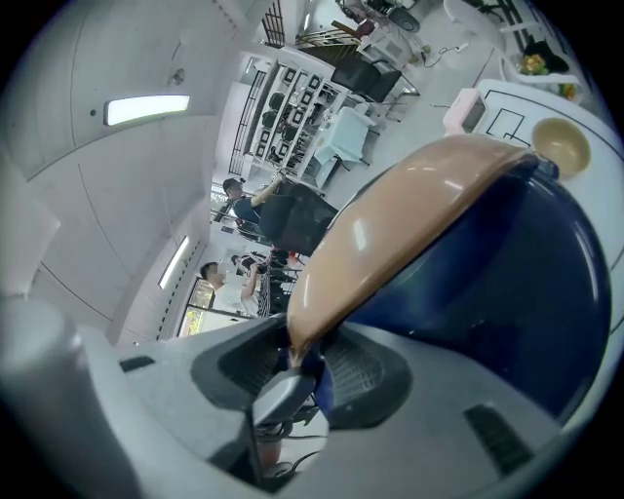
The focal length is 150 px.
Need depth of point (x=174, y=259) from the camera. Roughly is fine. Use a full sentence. Point (x=174, y=259) is at a depth of 2.3 m.
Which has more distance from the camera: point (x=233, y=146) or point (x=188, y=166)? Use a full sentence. Of point (x=188, y=166) and point (x=233, y=146), the camera is farther from point (x=233, y=146).
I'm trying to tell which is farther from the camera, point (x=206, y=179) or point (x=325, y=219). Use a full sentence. Looking at point (x=206, y=179) and point (x=325, y=219), the one further back is point (x=206, y=179).
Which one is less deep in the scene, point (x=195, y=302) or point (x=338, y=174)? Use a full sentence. Of point (x=338, y=174) and point (x=195, y=302), the one nearer the lens is point (x=338, y=174).
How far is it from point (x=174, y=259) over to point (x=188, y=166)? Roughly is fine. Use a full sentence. The real-world distance between point (x=174, y=259) and point (x=188, y=166) is approximately 1.9 m.
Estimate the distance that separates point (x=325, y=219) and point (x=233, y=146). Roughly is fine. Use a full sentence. From point (x=325, y=219) to point (x=233, y=146) it is 8.2 m.
